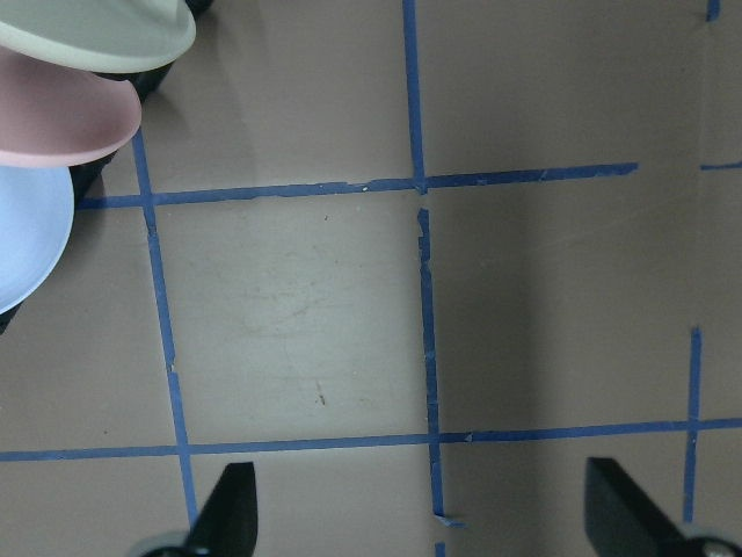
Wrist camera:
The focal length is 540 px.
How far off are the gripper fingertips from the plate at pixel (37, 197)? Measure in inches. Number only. 17.0
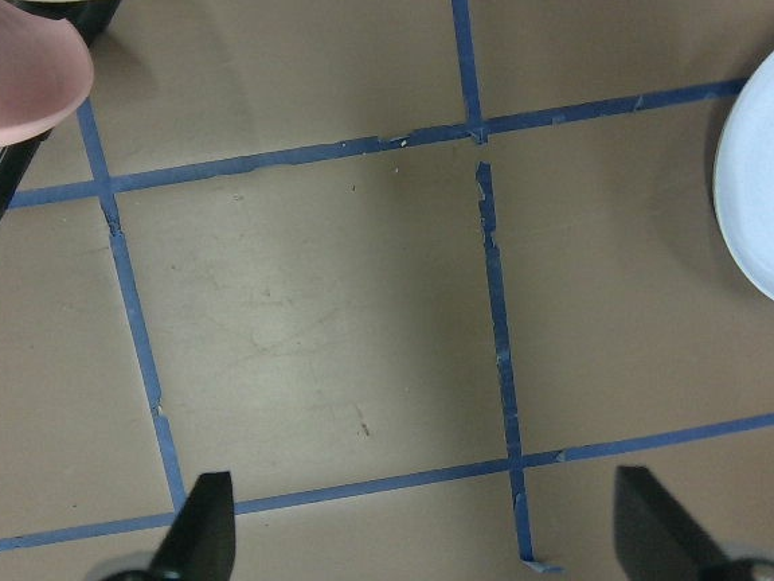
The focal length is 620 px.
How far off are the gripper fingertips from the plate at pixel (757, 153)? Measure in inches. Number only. 14.4
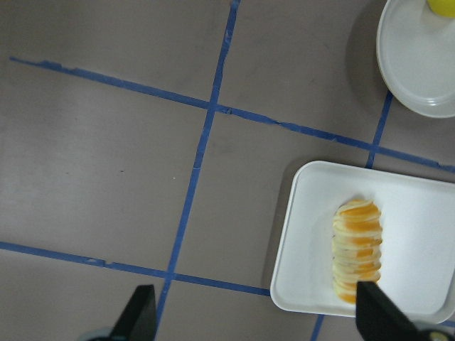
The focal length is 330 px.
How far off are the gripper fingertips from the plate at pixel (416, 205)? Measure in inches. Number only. 16.7
